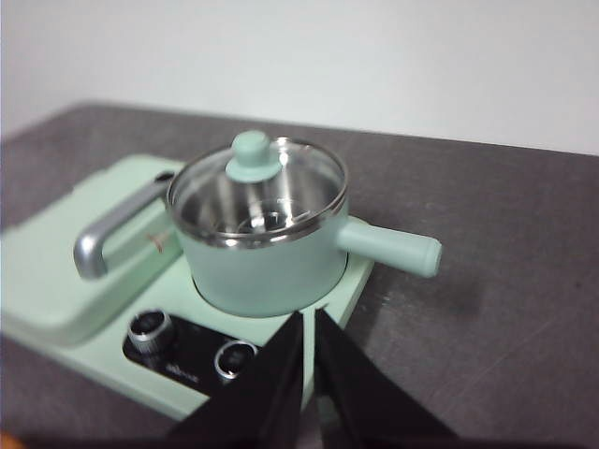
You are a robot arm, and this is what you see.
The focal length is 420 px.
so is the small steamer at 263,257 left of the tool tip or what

Yes

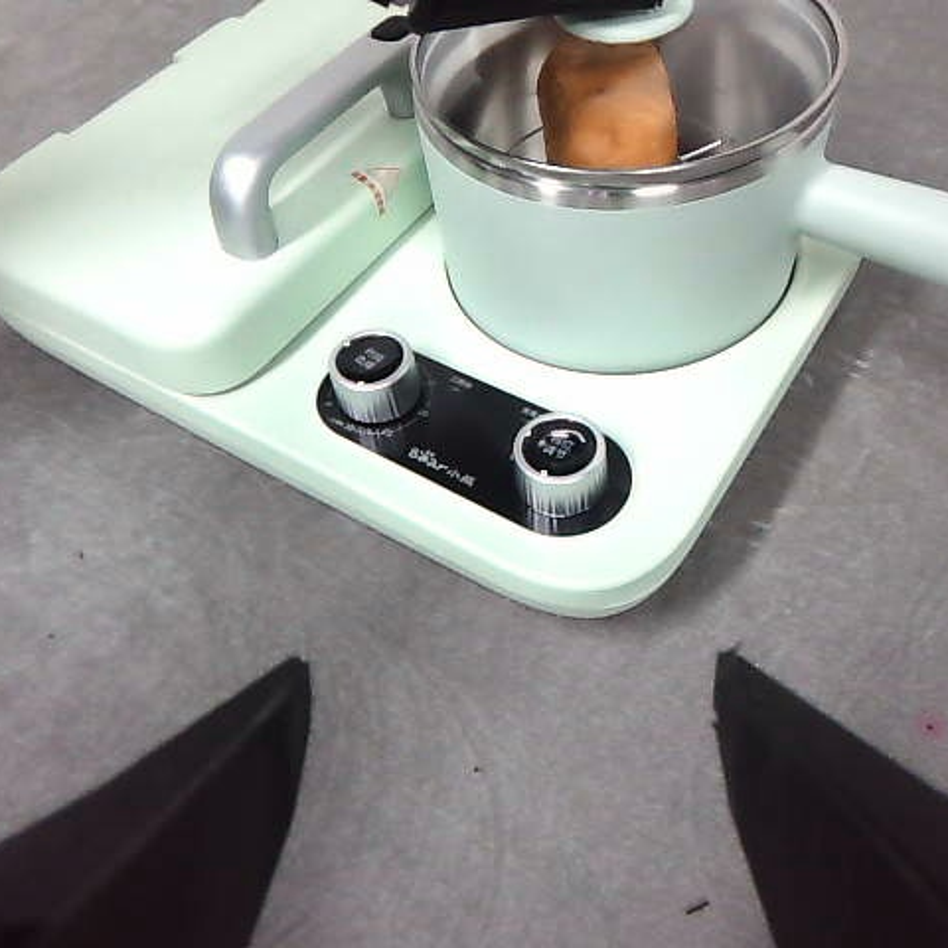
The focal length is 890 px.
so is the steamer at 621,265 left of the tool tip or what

No

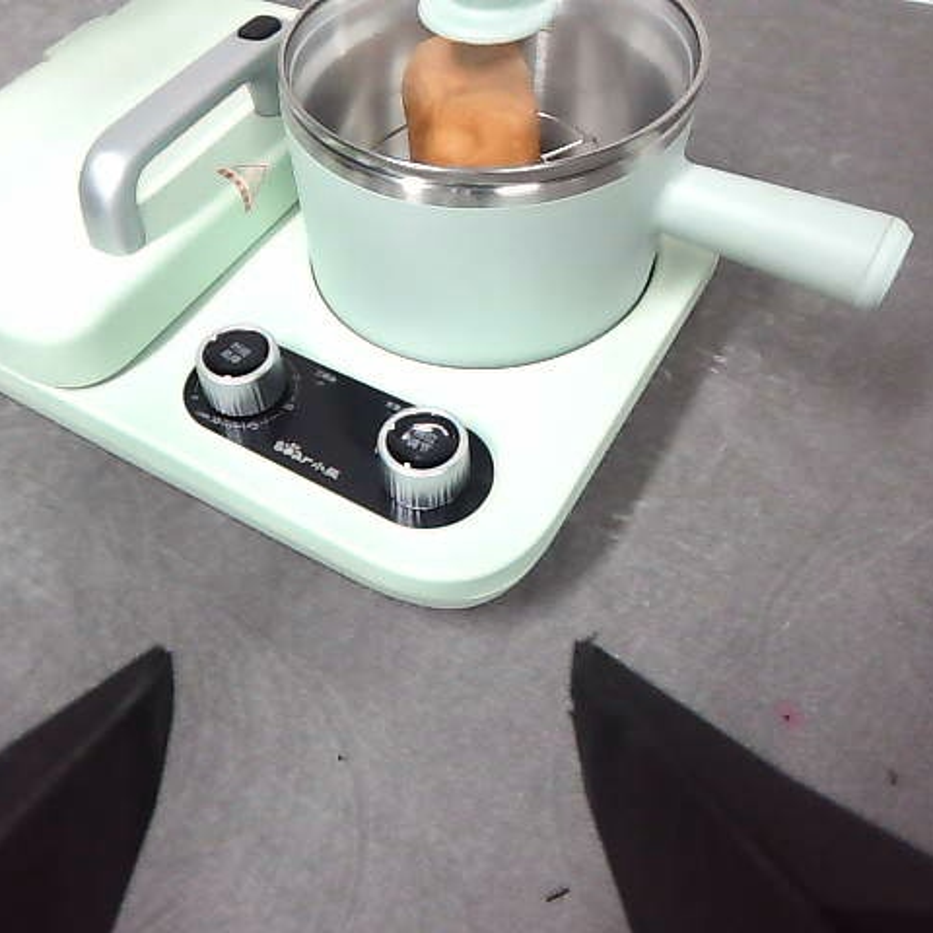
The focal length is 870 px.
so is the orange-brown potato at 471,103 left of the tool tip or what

No

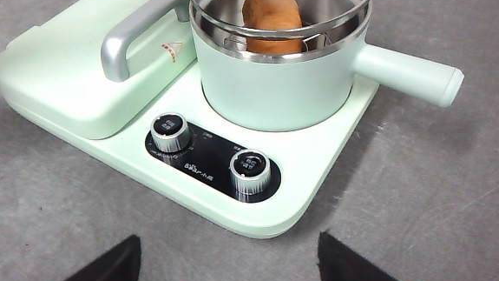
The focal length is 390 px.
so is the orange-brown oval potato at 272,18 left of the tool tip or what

No

